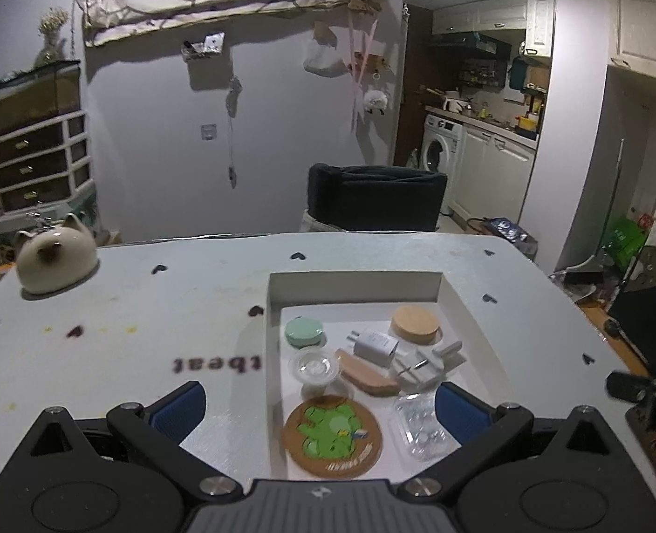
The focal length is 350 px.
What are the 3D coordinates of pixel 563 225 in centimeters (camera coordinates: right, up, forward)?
(126.2, 25.4, 155.9)

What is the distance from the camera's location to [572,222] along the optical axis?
58.35 inches

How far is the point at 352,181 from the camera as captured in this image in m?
0.837

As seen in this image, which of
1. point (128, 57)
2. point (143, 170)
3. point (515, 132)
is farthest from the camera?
point (515, 132)

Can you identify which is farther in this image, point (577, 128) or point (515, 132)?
point (515, 132)

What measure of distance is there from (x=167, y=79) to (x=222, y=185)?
1.486 feet

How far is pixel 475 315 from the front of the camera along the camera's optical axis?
1.693 ft

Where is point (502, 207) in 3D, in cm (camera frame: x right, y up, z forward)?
(116.6, 42.2, 211.0)

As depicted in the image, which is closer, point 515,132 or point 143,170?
point 143,170

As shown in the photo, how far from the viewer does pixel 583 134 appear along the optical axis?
1.328 metres

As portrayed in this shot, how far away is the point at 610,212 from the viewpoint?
131.7 cm

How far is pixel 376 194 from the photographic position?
0.862m

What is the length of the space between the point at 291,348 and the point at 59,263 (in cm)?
44.4

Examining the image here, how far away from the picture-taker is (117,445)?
0.075 m

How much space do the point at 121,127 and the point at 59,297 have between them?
0.824m

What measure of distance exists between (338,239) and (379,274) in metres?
0.207

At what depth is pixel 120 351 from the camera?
1.299ft

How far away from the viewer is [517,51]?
2187 mm

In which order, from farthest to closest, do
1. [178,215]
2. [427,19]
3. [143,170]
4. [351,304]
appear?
[427,19], [178,215], [143,170], [351,304]

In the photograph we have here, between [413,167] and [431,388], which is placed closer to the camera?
[431,388]

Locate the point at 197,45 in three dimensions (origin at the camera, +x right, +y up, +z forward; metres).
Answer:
(-0.414, 0.736, 0.912)

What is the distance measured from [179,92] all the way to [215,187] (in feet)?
1.257

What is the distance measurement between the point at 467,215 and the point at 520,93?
118.5cm
